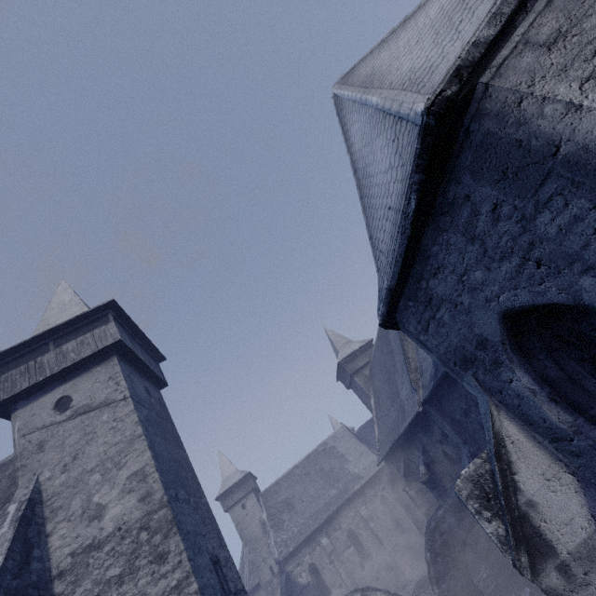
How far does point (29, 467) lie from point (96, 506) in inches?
92.1

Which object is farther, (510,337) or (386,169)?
(386,169)

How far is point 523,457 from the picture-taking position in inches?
123

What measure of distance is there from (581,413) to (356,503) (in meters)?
32.4

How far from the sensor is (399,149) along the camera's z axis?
337 cm

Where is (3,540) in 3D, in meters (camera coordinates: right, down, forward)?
(-6.01, 4.94, 6.07)

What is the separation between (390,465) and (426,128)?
84.5 ft

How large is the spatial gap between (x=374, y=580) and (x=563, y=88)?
35.1 meters

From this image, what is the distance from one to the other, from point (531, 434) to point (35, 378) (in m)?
11.7

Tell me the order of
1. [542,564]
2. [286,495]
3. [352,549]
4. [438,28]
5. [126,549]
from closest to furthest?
[542,564], [438,28], [126,549], [352,549], [286,495]

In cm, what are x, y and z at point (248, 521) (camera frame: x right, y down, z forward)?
(-515, 2315, 3080)

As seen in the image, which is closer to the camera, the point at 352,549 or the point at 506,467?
the point at 506,467

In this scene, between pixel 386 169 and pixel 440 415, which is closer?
pixel 386 169

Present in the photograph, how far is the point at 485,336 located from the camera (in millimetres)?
3066

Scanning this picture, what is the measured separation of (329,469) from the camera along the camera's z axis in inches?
1283

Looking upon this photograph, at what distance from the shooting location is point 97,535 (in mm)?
6730

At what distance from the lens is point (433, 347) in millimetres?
3770

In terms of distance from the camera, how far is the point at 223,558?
8258 millimetres

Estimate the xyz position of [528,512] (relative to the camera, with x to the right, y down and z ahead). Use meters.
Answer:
(2.31, 2.15, 2.99)

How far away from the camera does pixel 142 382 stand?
34.6ft

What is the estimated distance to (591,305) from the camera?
2188 millimetres

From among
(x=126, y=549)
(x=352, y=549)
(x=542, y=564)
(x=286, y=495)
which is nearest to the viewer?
(x=542, y=564)

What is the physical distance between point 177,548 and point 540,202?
8682mm
